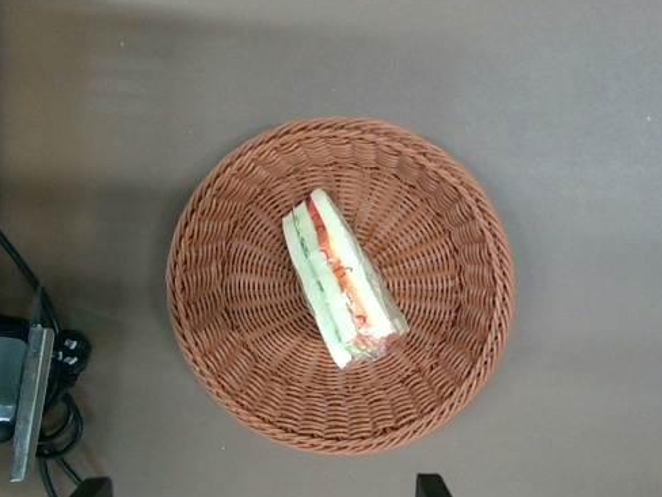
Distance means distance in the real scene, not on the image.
What is the distance between pixel column 69, row 37 and pixel column 304, row 420, measured point to point? Reply in plain English.

approx 16.2 inches

Can you tell how far the basket @ column 213, row 280 is from the camera? Reply in plain English.

Roughly 19.2 inches from the viewpoint.

which is nearer, pixel column 102, row 284 or the sandwich
Reply in plain English.

the sandwich

